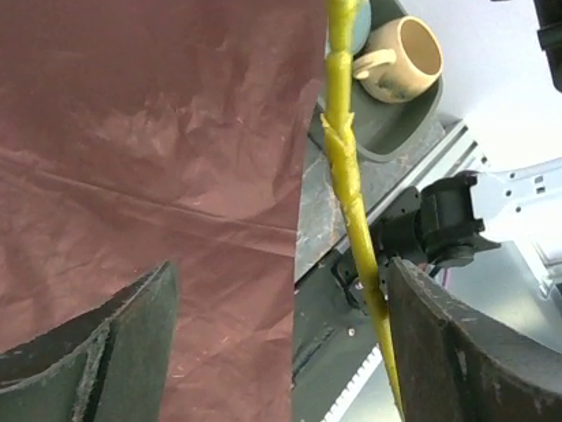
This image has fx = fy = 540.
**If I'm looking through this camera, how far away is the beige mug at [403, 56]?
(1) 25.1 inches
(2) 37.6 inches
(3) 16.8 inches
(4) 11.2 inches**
(1) 25.1 inches

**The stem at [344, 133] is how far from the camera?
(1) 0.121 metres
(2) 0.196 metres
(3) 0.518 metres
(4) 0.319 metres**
(1) 0.121 metres

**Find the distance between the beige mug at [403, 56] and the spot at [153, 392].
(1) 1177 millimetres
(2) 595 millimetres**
(2) 595 millimetres

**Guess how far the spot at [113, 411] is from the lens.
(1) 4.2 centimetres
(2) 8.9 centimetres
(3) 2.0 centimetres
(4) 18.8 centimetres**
(2) 8.9 centimetres

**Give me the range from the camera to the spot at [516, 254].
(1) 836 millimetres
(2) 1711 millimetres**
(1) 836 millimetres

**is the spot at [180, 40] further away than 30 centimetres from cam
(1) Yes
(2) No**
(1) Yes

